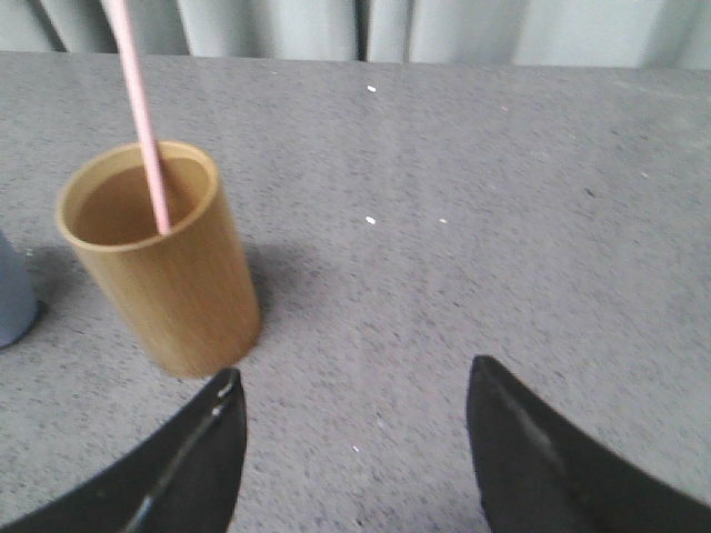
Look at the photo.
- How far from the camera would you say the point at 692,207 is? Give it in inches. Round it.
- It's 17 inches away.
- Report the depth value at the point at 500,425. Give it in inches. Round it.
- Approximately 4 inches.
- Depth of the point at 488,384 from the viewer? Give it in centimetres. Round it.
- Roughly 10 centimetres from the viewpoint.
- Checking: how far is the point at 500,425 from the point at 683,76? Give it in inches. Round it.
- It comes to 23 inches.
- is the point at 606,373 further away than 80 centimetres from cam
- No.
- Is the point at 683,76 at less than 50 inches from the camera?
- Yes.
